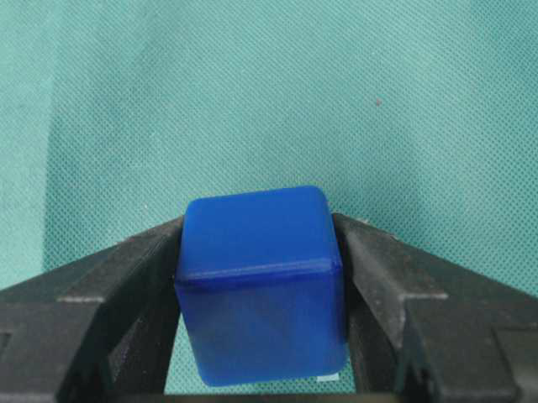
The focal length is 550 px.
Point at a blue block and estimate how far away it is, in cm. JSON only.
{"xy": [261, 285], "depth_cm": 13.0}
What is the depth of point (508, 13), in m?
0.20
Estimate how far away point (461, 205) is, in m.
0.18
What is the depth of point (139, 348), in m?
0.12
